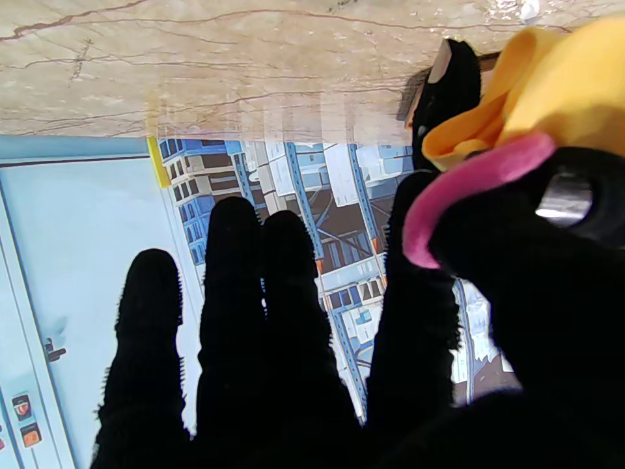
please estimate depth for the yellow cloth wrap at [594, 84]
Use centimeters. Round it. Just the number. 9
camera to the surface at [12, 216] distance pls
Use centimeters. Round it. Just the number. 35
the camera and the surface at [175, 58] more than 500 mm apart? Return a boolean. false
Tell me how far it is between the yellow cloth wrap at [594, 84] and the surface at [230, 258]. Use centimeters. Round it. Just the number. 11
